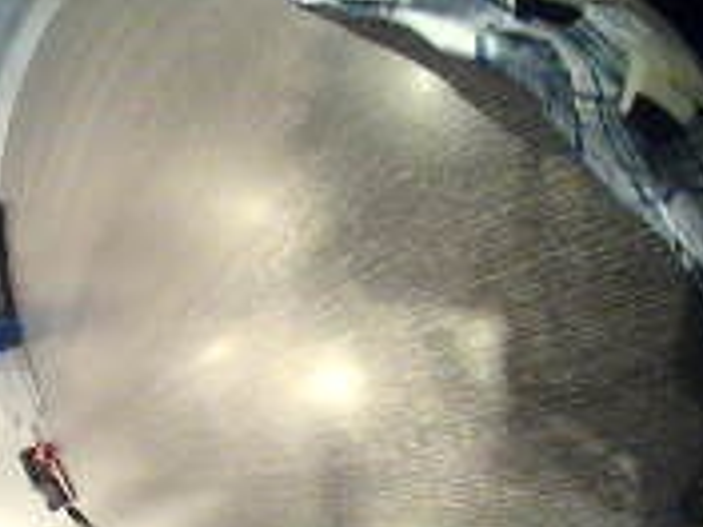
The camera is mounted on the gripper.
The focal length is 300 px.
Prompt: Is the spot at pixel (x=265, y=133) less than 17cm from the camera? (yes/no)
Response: Yes.

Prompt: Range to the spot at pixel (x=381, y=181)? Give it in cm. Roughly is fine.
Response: 10

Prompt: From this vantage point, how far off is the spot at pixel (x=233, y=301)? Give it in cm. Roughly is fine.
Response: 12

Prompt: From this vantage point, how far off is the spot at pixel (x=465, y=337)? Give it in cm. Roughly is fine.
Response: 8

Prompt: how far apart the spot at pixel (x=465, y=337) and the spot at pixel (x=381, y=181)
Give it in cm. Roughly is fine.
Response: 5

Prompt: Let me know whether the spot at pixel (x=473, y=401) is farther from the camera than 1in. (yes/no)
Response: Yes.

